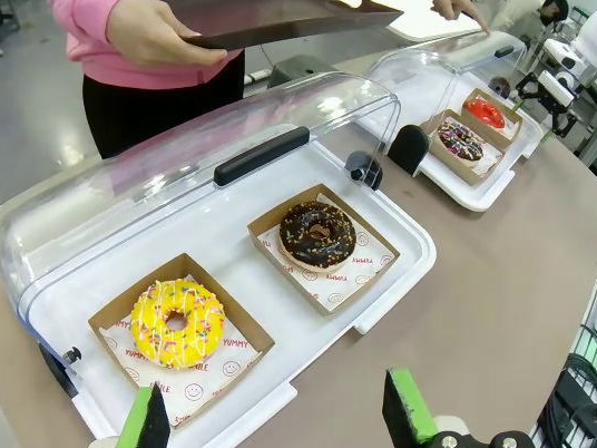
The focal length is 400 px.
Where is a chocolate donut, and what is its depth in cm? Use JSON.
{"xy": [316, 234], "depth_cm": 47.8}
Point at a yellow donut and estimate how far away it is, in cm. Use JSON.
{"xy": [178, 349], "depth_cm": 37.8}
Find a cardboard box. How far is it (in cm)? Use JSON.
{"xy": [272, 217], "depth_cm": 48.6}
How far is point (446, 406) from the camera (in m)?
0.41
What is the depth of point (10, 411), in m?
0.35
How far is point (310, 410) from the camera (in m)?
0.40
